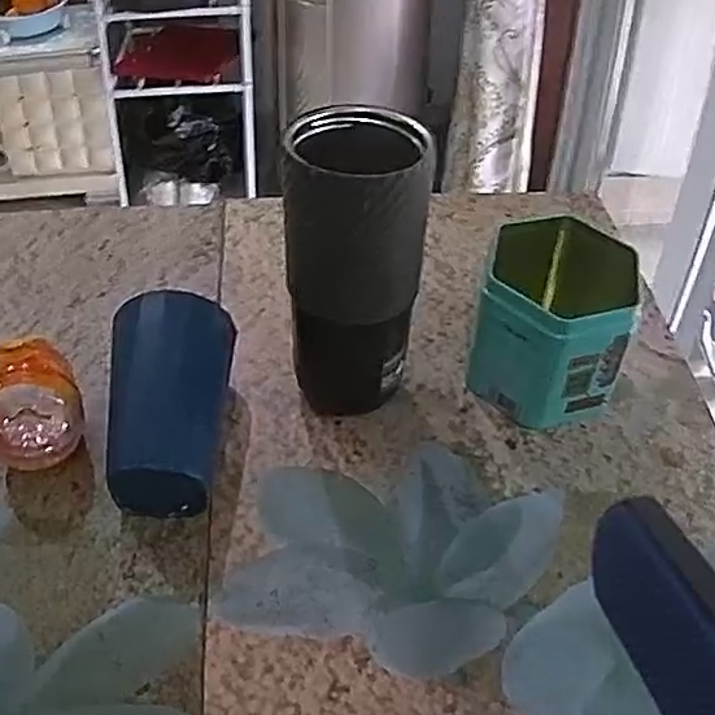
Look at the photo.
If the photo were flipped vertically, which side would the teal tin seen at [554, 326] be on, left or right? right
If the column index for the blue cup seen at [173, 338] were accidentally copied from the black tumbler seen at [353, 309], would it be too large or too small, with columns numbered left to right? too large
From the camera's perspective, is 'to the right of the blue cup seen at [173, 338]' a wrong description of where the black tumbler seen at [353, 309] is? no
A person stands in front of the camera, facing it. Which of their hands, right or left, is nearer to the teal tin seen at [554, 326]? left
